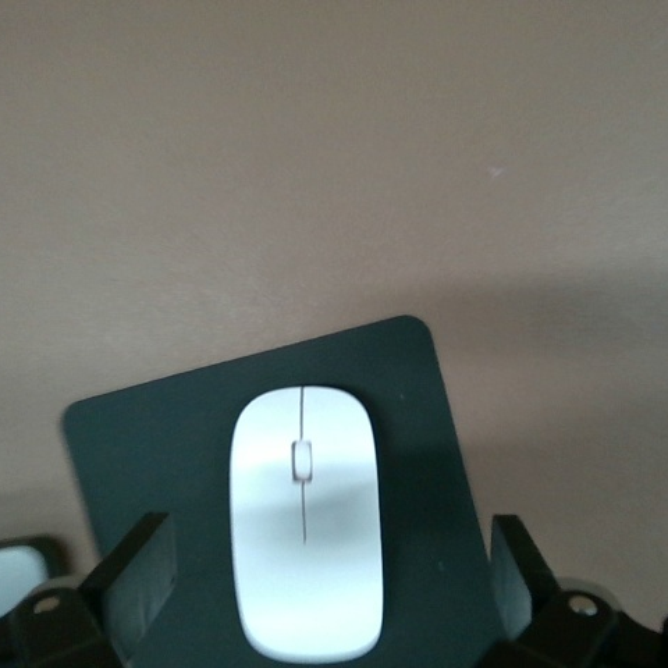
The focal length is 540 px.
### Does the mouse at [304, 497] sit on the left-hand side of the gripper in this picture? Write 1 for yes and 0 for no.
1

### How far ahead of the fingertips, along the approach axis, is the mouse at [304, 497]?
37 mm.

